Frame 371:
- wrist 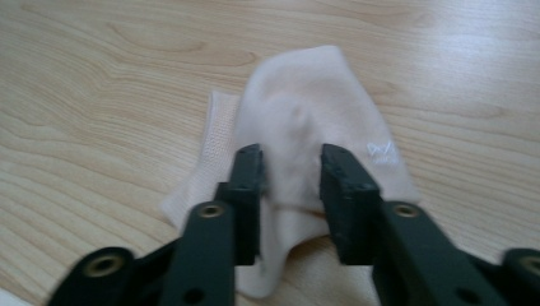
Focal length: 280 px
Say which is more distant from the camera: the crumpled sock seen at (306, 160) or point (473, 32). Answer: point (473, 32)
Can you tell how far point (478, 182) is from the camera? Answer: approx. 11.6 cm
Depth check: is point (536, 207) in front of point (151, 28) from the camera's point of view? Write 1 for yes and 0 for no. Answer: 1
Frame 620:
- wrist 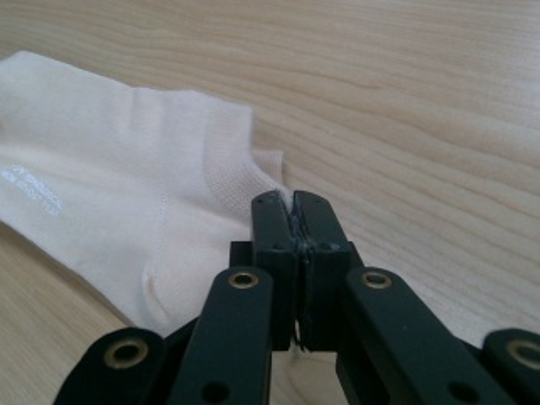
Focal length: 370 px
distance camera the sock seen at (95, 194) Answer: approx. 15.2 cm
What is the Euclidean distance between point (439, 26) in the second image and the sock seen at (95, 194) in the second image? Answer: approx. 19.0 cm
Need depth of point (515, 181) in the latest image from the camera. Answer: approx. 14.3 cm
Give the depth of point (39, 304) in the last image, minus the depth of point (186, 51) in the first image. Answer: -3.8 cm
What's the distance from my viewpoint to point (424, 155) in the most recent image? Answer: approx. 15.6 cm
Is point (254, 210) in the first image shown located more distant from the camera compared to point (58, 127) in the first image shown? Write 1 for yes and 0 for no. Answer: 0
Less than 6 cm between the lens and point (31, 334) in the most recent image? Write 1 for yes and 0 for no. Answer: 0
